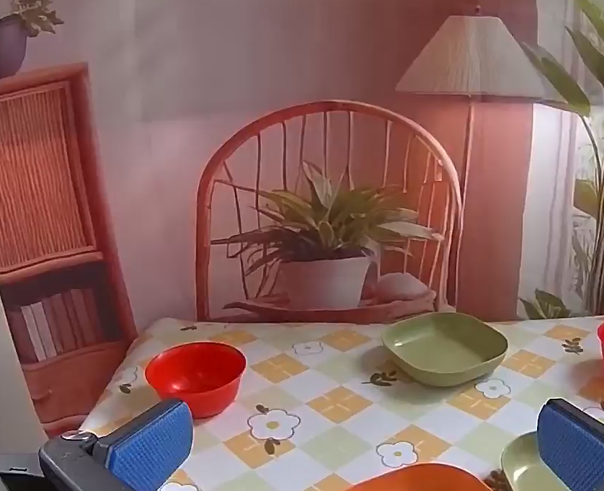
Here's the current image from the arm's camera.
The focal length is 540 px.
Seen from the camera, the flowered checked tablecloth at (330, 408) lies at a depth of 59.5 cm.
